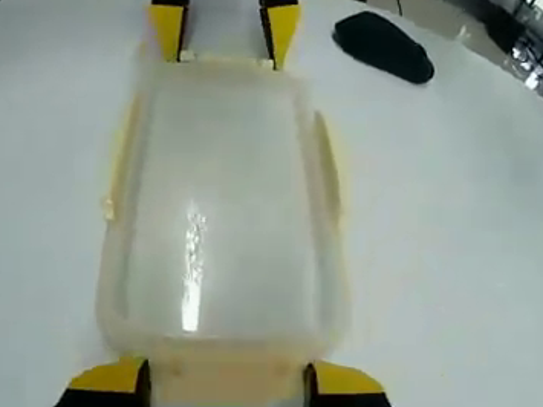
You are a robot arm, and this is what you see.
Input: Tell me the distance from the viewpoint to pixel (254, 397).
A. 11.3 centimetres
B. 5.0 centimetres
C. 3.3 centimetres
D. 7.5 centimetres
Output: A. 11.3 centimetres
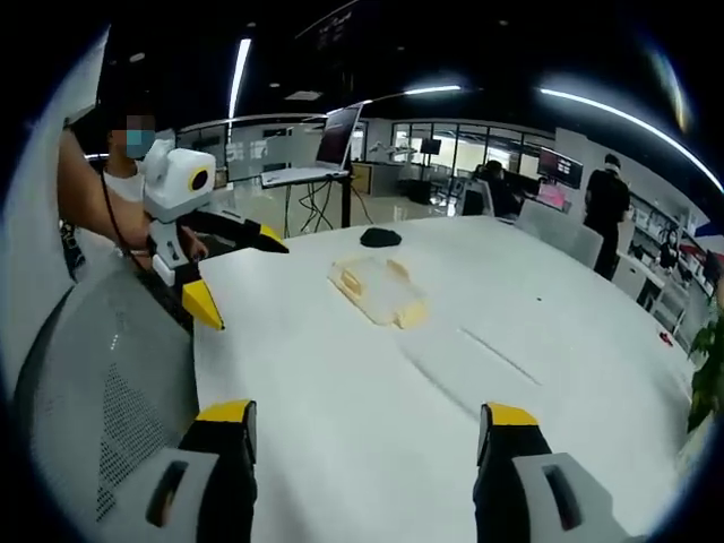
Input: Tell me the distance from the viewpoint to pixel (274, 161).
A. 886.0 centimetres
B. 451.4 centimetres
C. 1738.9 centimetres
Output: B. 451.4 centimetres
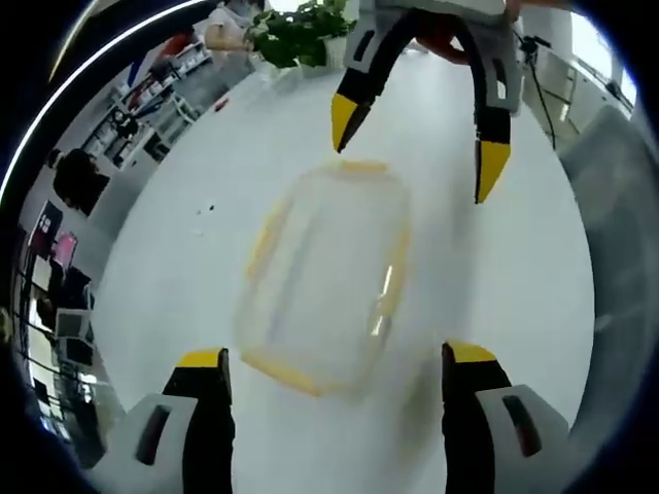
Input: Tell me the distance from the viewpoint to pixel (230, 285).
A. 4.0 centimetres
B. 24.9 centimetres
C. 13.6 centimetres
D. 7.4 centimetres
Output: B. 24.9 centimetres
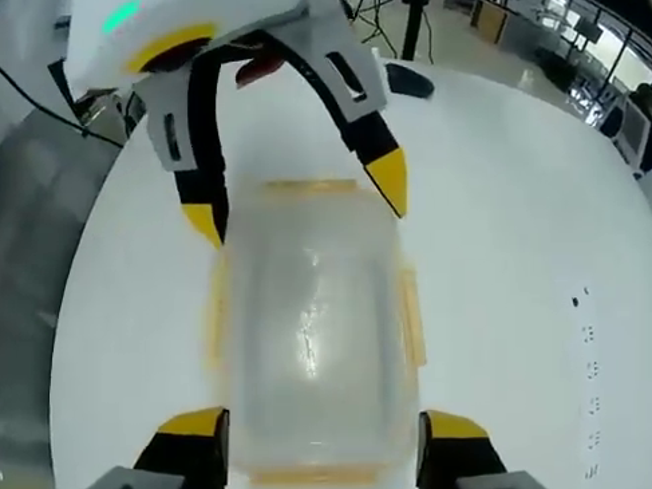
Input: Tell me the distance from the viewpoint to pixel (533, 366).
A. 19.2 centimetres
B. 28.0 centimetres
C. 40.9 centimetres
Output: A. 19.2 centimetres
